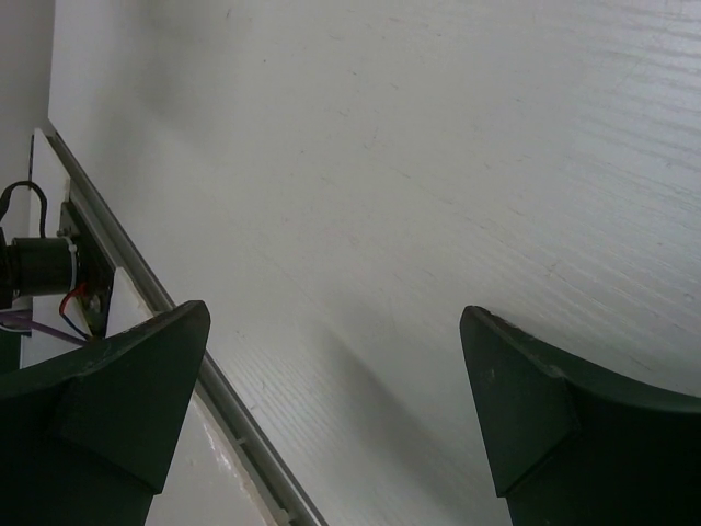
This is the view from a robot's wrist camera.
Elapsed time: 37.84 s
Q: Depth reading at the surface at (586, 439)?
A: Roughly 7.2 centimeters
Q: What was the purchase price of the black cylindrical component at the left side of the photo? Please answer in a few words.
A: The photo cannot show that.
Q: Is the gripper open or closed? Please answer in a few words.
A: The gripper is open.
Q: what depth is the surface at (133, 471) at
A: Roughly 10.0 centimeters
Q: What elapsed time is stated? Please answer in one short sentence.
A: The stated elapsed time is 37.84 s.
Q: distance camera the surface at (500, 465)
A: Roughly 11.2 centimeters
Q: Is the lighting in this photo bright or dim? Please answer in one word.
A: Dim
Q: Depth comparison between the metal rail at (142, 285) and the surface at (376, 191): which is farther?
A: The metal rail at (142, 285)
